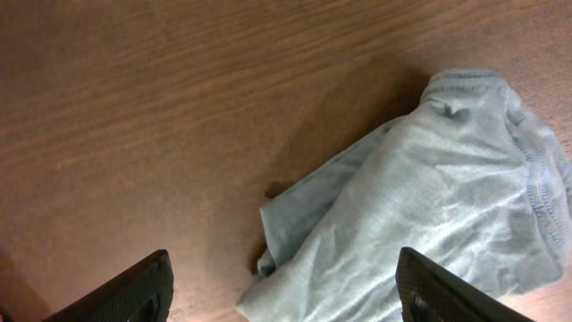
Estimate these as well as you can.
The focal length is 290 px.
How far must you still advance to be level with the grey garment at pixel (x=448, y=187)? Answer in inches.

Ignoring sideways offset, the grey garment at pixel (x=448, y=187) is ahead of the fingertips along the tool axis by 2.8 inches.

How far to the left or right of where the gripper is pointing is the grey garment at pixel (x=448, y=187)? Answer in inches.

The horizontal offset in the image from the tool tip to the grey garment at pixel (x=448, y=187) is 3.7 inches right.

